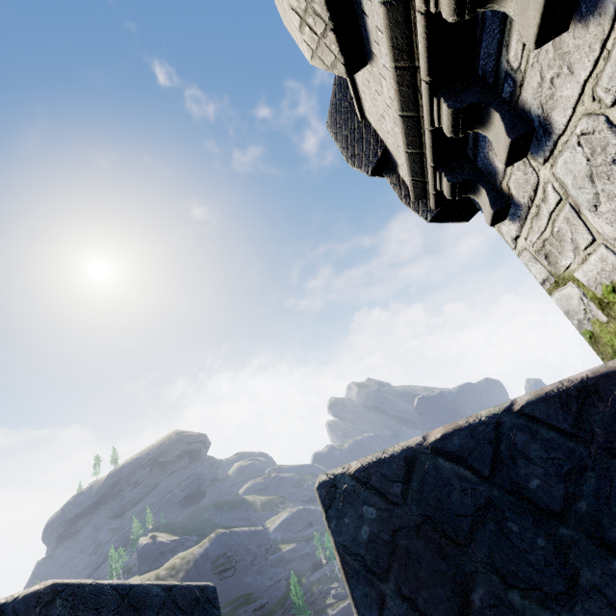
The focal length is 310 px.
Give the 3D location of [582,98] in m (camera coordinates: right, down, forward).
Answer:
(1.65, -1.26, 1.85)

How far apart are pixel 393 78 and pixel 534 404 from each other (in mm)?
3159

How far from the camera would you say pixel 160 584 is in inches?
84.7

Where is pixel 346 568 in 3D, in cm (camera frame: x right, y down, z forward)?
(14, 96, 113)

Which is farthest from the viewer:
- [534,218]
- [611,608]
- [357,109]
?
[357,109]

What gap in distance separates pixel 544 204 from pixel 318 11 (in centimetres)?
292

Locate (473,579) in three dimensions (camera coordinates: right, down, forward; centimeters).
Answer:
(53, 87, 99)

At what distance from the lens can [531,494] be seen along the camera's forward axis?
3.24ft

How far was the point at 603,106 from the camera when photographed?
1.75 meters

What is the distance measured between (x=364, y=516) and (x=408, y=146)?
12.6 ft

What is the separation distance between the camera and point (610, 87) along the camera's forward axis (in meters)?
1.66

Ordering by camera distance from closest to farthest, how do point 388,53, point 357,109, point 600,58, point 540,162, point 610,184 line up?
point 600,58, point 610,184, point 540,162, point 388,53, point 357,109

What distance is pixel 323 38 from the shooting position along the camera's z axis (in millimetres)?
3393

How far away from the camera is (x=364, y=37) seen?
3281 millimetres

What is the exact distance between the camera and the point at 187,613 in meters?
2.20

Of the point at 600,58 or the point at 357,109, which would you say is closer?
the point at 600,58

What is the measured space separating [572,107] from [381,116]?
2.71 m

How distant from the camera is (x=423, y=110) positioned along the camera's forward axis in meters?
2.97

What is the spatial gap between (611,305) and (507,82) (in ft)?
6.50

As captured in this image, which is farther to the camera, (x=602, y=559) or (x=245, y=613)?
(x=245, y=613)

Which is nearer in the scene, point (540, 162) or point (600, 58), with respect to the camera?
point (600, 58)

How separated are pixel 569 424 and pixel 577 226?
2196 millimetres

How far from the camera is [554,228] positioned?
8.97ft
